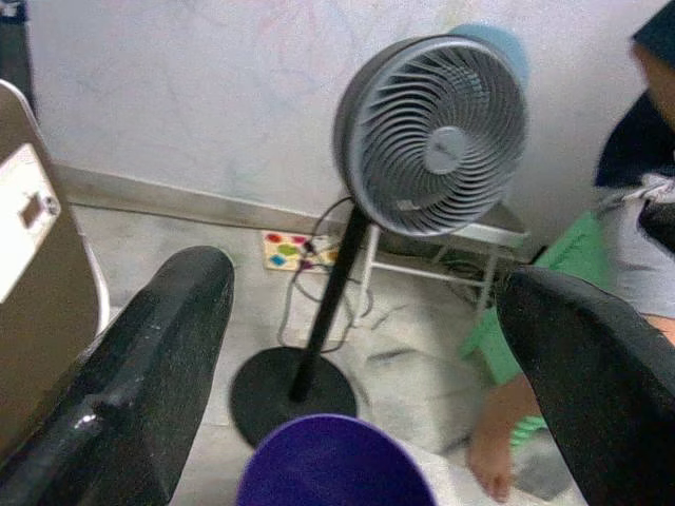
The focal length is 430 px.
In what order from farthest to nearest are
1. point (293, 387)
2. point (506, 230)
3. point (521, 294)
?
point (506, 230) > point (293, 387) > point (521, 294)

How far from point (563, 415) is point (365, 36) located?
4.114 feet

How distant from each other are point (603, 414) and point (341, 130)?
498 mm

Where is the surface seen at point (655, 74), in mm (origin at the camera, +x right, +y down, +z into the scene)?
(558, -316, 745)

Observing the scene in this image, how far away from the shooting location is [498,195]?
607mm

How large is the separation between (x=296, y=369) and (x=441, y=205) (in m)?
0.571

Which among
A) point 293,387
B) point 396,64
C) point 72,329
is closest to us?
point 72,329

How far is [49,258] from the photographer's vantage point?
0.276 m

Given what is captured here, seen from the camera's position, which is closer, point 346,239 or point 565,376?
point 565,376

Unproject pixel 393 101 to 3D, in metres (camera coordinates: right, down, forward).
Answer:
(0.065, -0.181, 0.509)

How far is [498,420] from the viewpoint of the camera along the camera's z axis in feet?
3.068

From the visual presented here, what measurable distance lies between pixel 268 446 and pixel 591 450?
0.569 metres

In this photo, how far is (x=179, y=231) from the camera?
126.1cm

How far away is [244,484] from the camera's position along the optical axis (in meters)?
0.522

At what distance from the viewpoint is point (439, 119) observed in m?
0.533

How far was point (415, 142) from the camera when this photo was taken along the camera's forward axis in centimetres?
53.8

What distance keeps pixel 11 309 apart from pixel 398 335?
1.059m

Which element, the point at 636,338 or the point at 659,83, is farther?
the point at 659,83

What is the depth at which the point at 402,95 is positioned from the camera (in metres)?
0.509

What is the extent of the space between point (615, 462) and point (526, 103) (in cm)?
57.8

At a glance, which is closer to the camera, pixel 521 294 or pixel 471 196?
pixel 521 294

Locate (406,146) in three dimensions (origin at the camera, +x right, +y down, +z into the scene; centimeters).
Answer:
(8.5, -13.6, 53.9)

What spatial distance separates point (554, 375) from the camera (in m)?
0.080
